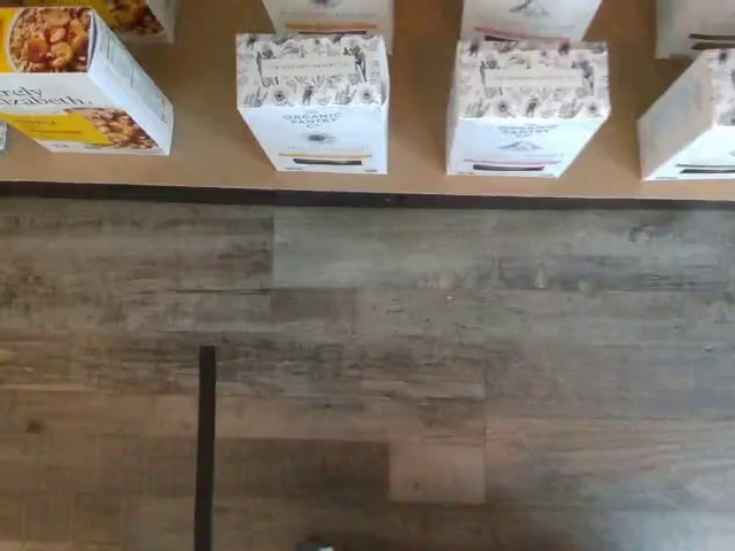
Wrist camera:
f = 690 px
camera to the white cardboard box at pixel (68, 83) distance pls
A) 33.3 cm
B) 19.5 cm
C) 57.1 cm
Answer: C
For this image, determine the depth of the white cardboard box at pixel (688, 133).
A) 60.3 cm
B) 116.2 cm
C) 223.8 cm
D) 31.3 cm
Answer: A
